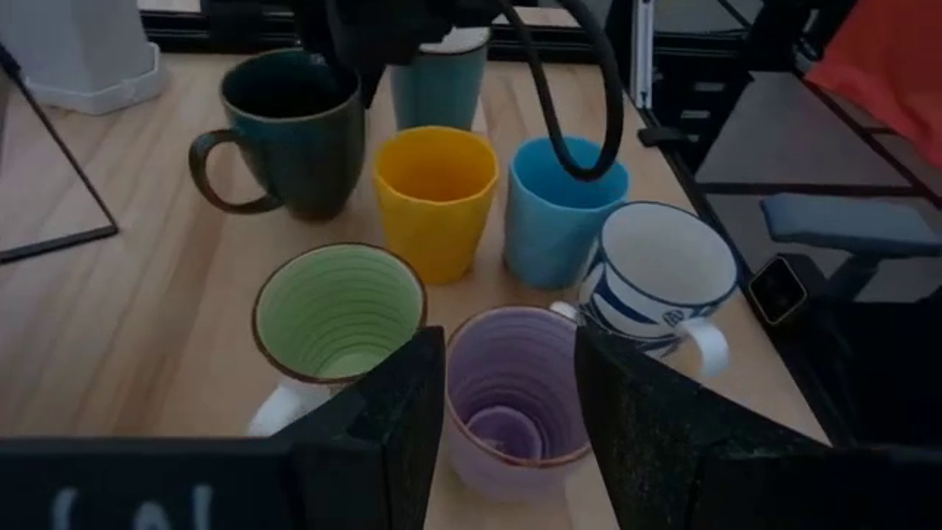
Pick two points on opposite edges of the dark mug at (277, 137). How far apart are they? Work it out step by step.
Real span ≈ 12.1 cm
Endpoints: (272, 210), (284, 50)
Span in the image = √((284 - 272)² + (210 - 50)²) = 160 px
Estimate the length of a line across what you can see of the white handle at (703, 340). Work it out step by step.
Real span ≈ 3.2 cm
Endpoints: (692, 318), (720, 371)
Span in the image = √((720 - 692)² + (371 - 318)²) = 60 px
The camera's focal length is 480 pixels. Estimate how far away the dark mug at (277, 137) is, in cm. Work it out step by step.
Depth = focal length · real span / span in the image = 480 · 12.1 / 160 = 36.3 cm
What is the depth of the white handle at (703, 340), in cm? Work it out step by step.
Depth = focal length · real span / span in the image = 480 · 3.2 / 60 = 25.6 cm
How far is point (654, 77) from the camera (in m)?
0.69
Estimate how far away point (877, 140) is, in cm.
241.2
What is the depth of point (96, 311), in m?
0.34
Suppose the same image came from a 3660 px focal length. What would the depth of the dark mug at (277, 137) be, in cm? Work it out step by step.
Depth = focal length · real span / span in the image = 3660 · 12.1 / 160 = 276.8 cm
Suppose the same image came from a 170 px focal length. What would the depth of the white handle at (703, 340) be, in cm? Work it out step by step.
Depth = focal length · real span / span in the image = 170 · 3.2 / 60 = 9.1 cm
